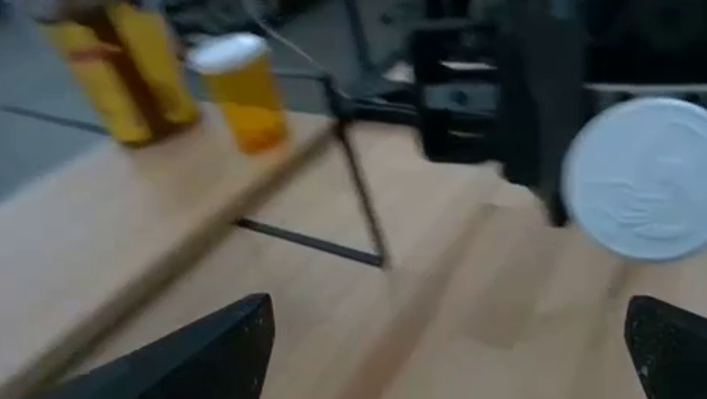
1. Claim one: the white cap at (655, 167) sits left of the bottle at (110, 37). Claim two: the white cap at (655, 167) sits right of the bottle at (110, 37). Which claim is true, the first claim or the second claim?
the second claim
2. Which way should a wrist camera swing, right or left, to re-center its view from the white cap at (655, 167) to the bottle at (110, 37)?
left
3. Judging sizes from this photo as if everything were the same distance away, would you underestimate or overestimate the size of the white cap at (655, 167) relative to the bottle at (110, 37)?
overestimate
4. Subtracting the camera distance of the bottle at (110, 37) from that of the white cap at (655, 167), is the result positive or negative?
negative
